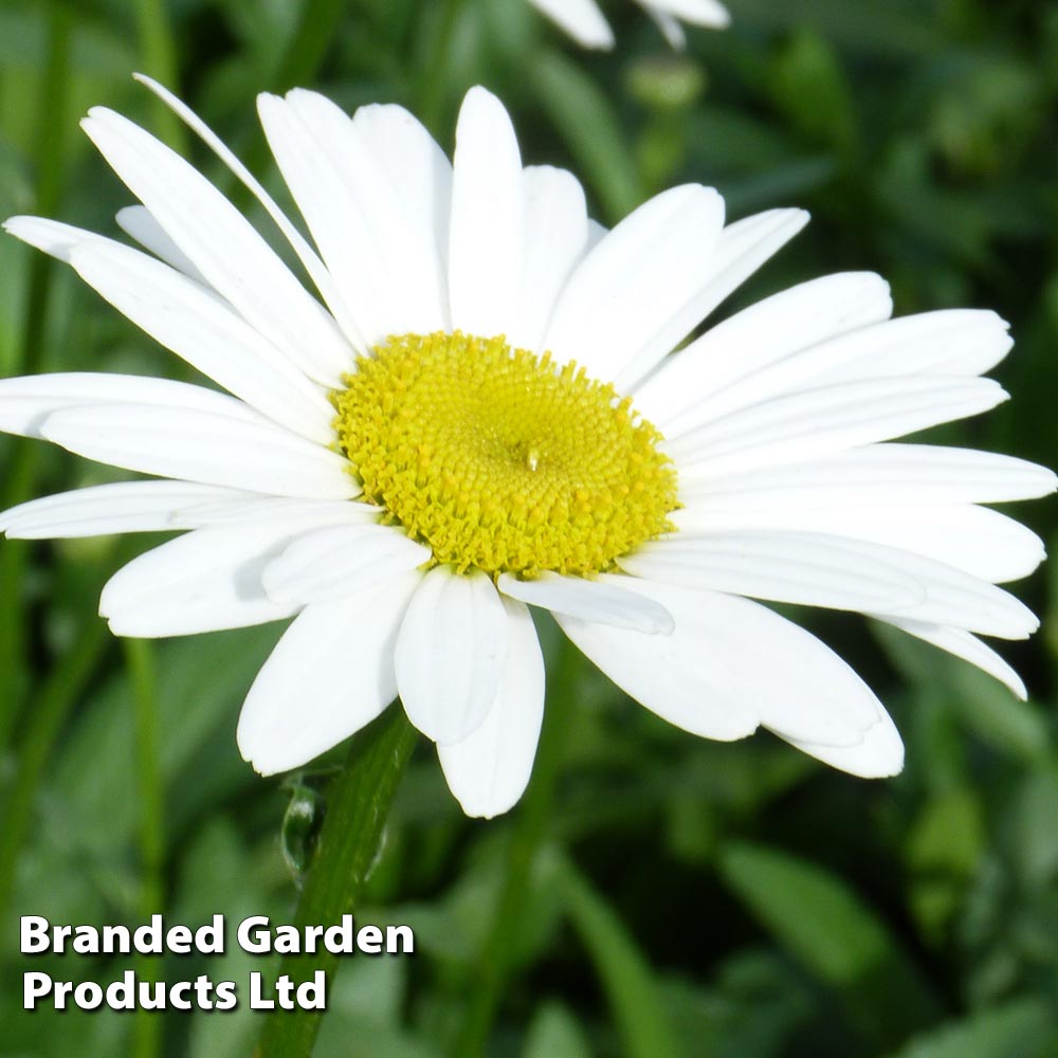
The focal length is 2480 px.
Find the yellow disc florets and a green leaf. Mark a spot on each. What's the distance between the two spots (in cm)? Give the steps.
Yellow disc florets: pixel (504, 455), depth ≈ 18.8 cm
Green leaf: pixel (832, 937), depth ≈ 26.1 cm
Gap in the image plane ≈ 5.9 cm
Depth gap = 26.1 − 18.8 = 7.3 cm
Distance = √(gap in the image plane² + depth gap²) = √(5.9² + 7.3²) = 9.4 cm
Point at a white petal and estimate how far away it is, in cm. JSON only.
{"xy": [840, 582], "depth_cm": 16.2}
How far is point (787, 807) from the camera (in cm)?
29.9
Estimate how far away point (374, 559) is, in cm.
16.3
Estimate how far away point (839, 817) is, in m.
0.293
